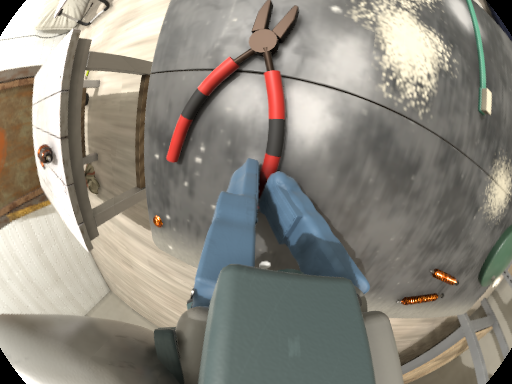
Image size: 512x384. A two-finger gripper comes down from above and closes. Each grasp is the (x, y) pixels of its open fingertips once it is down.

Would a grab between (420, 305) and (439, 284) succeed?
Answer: Yes

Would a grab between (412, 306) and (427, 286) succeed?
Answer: Yes

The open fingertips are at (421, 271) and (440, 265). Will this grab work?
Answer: No

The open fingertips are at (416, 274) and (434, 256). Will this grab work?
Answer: No

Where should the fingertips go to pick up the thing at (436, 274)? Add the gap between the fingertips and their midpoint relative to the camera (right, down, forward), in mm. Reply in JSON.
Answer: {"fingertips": [[434, 283], [450, 265]], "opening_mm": 33, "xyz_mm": [245, 108, 127]}

